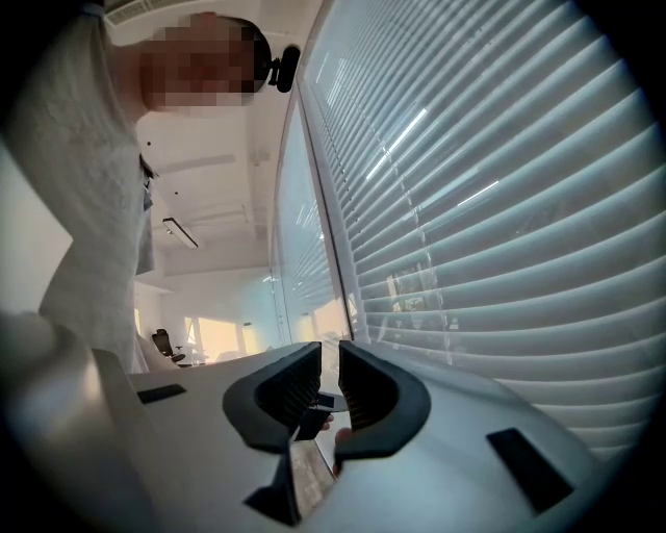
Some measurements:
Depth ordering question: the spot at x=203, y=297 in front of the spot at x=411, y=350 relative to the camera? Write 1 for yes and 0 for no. 0
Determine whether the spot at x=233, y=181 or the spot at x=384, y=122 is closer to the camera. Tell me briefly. The spot at x=384, y=122.
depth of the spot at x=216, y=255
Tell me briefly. Looks like 398.5 cm.
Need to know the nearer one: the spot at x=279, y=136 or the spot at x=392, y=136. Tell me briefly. The spot at x=392, y=136 is closer to the camera.
